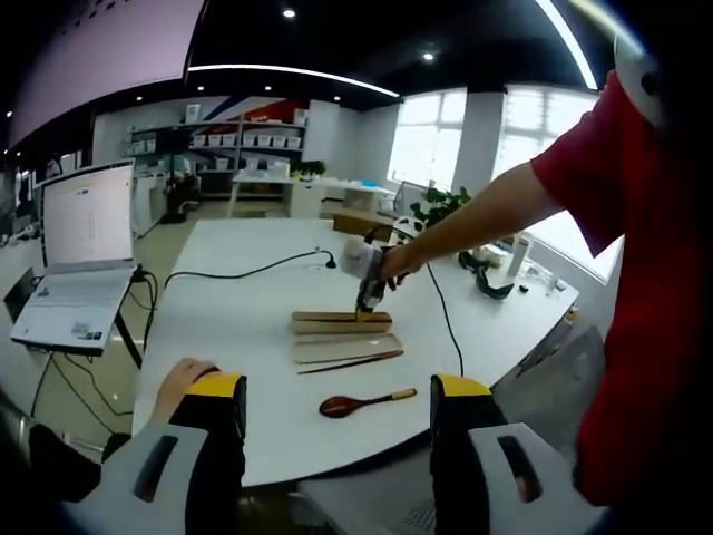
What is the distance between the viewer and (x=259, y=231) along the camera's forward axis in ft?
3.37

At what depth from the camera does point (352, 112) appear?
513.8cm

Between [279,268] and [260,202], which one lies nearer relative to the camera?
[279,268]

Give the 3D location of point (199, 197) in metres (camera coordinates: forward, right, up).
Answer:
(4.421, -3.374, 1.641)

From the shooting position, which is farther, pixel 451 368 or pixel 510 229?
pixel 451 368

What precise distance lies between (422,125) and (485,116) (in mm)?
1453

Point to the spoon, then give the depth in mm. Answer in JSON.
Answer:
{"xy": [365, 402], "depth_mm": 357}

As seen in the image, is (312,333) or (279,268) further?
(279,268)

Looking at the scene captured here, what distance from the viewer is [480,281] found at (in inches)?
33.22

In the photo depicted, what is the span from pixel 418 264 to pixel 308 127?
5789 millimetres

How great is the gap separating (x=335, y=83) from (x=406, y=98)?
5.639ft

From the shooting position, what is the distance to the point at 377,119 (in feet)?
15.67

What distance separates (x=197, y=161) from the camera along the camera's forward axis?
4.21 meters

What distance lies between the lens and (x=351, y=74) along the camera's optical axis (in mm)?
3382

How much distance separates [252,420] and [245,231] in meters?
0.88

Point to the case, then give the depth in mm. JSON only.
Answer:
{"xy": [341, 322], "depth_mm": 527}

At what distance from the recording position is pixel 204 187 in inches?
179.64

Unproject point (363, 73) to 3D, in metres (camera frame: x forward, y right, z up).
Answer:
(3.370, 0.293, 3.797)

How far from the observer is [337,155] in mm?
5509
